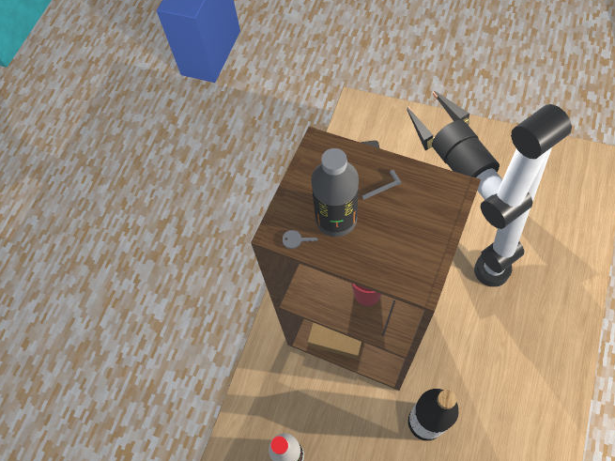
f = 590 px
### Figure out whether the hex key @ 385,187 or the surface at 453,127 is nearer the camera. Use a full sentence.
Of the surface at 453,127 and the hex key @ 385,187, the shallower in depth is the hex key @ 385,187.

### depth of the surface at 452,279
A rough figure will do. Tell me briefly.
The camera depth at the surface at 452,279 is 1406 mm.

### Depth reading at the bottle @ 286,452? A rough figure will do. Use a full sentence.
In camera coordinates, the bottle @ 286,452 has a depth of 1071 mm.

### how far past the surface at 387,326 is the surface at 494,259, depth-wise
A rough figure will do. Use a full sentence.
Taking the surface at 387,326 as the reference, the surface at 494,259 is farther away by 219 mm.

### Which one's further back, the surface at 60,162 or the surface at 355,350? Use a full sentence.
Of the pair the surface at 60,162 and the surface at 355,350, the one farther out is the surface at 60,162.

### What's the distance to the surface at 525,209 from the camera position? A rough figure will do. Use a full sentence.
The surface at 525,209 lies at roughly 1074 mm from the camera.

